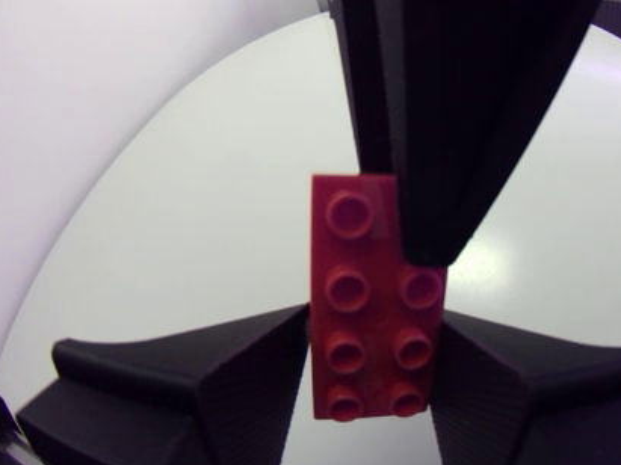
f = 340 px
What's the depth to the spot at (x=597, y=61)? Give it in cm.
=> That's 33.4 cm.
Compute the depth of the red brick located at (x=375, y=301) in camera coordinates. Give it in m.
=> Looks like 0.073 m.
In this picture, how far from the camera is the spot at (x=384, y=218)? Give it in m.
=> About 0.071 m.
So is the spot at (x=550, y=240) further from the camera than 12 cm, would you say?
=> Yes.
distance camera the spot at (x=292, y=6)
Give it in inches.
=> Estimated at 36.9 in.
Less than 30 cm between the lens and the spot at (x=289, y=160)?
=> No.
